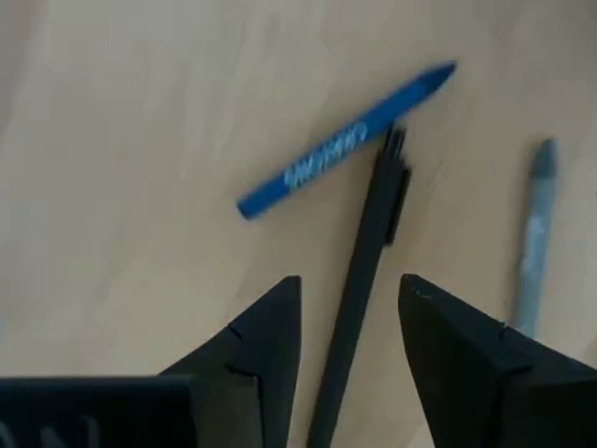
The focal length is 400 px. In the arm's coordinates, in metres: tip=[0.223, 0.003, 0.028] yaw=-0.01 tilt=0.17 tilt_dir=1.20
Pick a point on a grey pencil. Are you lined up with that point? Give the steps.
Grey pencil: at (537, 237)
Where the gripper would land: (333, 259)
Error right in the picture: about 0.077 m
Error up in the picture: about 0.008 m
Picture right, in the arm's axes = (cos(yaw), sin(yaw)) = (cos(-0.01), sin(-0.01)) = (1.000, -0.010)
Picture up, in the arm's axes = (-sin(yaw), cos(yaw)) = (0.010, 1.000)
Move = error right * picture right + error up * picture up = 0.077 * (1.000, -0.010) + 0.008 * (0.010, 1.000) = (0.077, 0.007) m
New position = tip + move = (0.223, 0.003) + (0.077, 0.007) = (0.300, 0.010) m
Distance to move = sqrt(0.077^2 + 0.007^2) = 0.077 m
Lined up (within 0.02 m)? 0.077 >= 0.02, so no
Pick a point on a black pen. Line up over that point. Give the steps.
Black pen: at (370, 249)
Where the gripper would land: (333, 259)
Error right in the picture: about 0.013 m
Error up in the picture: about 0.004 m
Picture right, in the arm's axes = (cos(yaw), sin(yaw)) = (cos(-0.01), sin(-0.01)) = (1.000, -0.010)
Picture up, in the arm's axes = (-sin(yaw), cos(yaw)) = (0.010, 1.000)
Move = error right * picture right + error up * picture up = 0.013 * (1.000, -0.010) + 0.004 * (0.010, 1.000) = (0.013, 0.004) m
New position = tip + move = (0.223, 0.003) + (0.013, 0.004) = (0.236, 0.007) m
Distance to move = sqrt(0.013^2 + 0.004^2) = 0.014 m
Lined up to begin with (within 0.02 m)? 0.014 < 0.02, so yes
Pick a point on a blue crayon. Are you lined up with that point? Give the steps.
Blue crayon: at (345, 142)
Where the gripper would land: (333, 259)
Error right in the picture: about 0.004 m
Error up in the picture: about 0.042 m
Picture right, in the arm's axes = (cos(yaw), sin(yaw)) = (cos(-0.01), sin(-0.01)) = (1.000, -0.010)
Picture up, in the arm's axes = (-sin(yaw), cos(yaw)) = (0.010, 1.000)
Move = error right * picture right + error up * picture up = 0.004 * (1.000, -0.010) + 0.042 * (0.010, 1.000) = (0.004, 0.042) m
New position = tip + move = (0.223, 0.003) + (0.004, 0.042) = (0.227, 0.045) m
Distance to move = sqrt(0.004^2 + 0.042^2) = 0.042 m
Lined up (within 0.02 m)? 0.042 >= 0.02, so no
